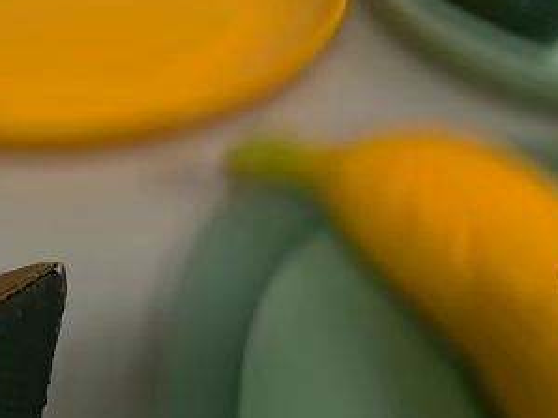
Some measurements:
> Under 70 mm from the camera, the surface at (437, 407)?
no
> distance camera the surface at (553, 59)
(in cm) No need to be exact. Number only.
25
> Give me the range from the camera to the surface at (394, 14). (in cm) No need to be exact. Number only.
25
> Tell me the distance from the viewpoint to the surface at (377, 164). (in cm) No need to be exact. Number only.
16
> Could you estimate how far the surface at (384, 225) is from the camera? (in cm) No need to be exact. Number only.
16
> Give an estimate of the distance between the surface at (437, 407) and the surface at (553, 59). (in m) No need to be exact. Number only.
0.15
